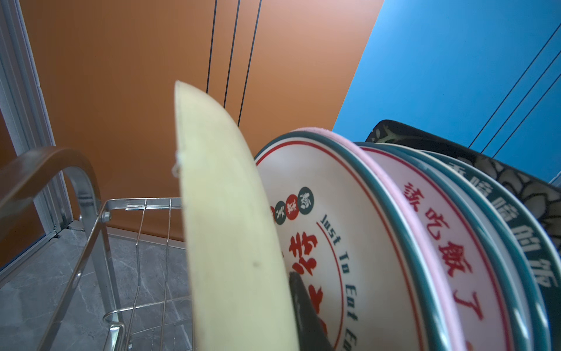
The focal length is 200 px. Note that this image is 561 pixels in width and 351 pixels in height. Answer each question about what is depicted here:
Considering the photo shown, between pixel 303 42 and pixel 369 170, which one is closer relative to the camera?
pixel 369 170

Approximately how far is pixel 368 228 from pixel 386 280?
2.0cm

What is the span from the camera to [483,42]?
36.4 centimetres

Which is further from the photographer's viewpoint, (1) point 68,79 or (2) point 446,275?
(1) point 68,79

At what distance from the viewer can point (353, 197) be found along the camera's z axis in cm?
9.5

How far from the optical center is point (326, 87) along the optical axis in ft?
1.301

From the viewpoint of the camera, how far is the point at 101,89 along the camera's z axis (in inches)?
15.62

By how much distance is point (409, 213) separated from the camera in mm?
73

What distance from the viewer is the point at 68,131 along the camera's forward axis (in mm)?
435

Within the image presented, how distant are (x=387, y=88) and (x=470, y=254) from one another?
15.12 inches

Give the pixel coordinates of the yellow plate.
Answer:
(224, 213)

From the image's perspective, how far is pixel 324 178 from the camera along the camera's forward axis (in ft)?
0.385

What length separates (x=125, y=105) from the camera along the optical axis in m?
0.410

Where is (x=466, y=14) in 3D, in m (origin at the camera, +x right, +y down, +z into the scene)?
(0.338, -0.254, 0.345)

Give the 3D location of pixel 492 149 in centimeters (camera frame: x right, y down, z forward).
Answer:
(51.2, -4.5, 45.9)

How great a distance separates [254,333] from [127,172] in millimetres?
556

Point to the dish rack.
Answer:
[101,258]

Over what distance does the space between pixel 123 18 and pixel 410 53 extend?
52.3cm

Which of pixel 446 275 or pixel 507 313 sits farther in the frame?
pixel 446 275
